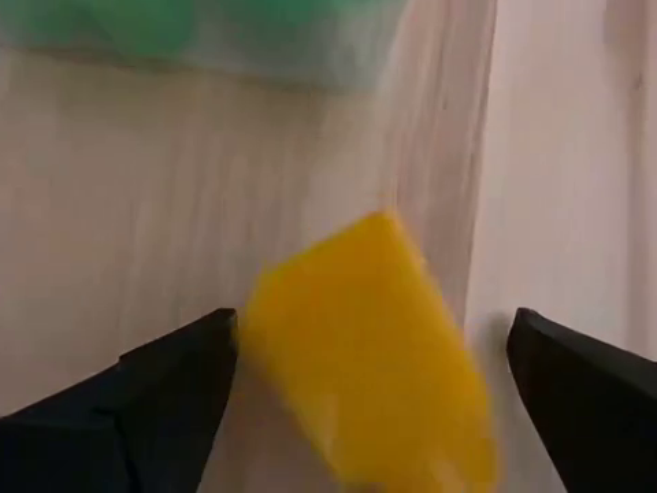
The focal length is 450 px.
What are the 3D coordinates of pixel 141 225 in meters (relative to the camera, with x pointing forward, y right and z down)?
(0.125, -0.052, -0.006)

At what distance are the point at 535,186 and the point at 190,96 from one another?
107 mm

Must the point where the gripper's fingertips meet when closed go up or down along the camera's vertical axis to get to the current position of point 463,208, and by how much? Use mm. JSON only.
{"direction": "up", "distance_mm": 30}

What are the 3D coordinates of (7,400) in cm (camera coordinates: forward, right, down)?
(11.2, -8.1, 3.9)

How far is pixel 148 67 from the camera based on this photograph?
0.139 m

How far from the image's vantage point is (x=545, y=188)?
128 millimetres

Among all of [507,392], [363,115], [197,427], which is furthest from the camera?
[363,115]

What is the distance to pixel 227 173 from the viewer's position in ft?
0.425

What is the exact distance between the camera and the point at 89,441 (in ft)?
0.171

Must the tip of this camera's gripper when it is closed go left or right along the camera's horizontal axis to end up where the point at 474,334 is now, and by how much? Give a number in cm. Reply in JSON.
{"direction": "right", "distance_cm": 2.6}

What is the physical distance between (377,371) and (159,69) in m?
0.113

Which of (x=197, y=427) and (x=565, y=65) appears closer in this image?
(x=197, y=427)

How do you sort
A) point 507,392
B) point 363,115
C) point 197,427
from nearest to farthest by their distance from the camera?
point 197,427, point 507,392, point 363,115

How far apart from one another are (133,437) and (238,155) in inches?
3.46

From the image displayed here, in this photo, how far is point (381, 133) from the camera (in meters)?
0.133

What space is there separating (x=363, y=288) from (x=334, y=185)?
0.042 meters

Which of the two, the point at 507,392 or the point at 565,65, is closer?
the point at 507,392

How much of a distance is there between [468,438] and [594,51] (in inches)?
5.06

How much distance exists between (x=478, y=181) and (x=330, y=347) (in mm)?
69

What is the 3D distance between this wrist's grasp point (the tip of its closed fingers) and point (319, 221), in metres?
0.034

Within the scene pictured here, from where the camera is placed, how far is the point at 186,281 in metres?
0.120

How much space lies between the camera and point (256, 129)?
0.134 m

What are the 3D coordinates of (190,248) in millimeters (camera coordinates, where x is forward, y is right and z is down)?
(123, -38, 1)

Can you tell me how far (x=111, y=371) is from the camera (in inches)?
2.75

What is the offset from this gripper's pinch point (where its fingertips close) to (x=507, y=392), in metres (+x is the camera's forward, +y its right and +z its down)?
(0.003, 0.033, 0.018)

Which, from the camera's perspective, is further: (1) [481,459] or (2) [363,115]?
(2) [363,115]

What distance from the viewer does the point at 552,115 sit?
13.5 centimetres
